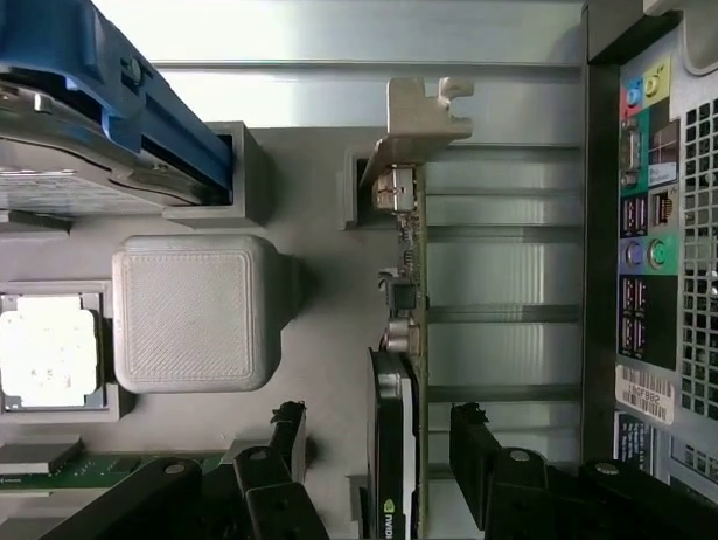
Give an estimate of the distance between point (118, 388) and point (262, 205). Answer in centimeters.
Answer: 10.9 cm.
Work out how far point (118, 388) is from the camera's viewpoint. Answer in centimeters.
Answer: 21.2 cm.
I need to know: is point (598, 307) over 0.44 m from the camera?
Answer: No.
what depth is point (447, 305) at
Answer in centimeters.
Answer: 23.0 cm.
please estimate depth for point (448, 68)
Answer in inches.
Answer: 9.0 in.
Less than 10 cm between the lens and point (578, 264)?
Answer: No.
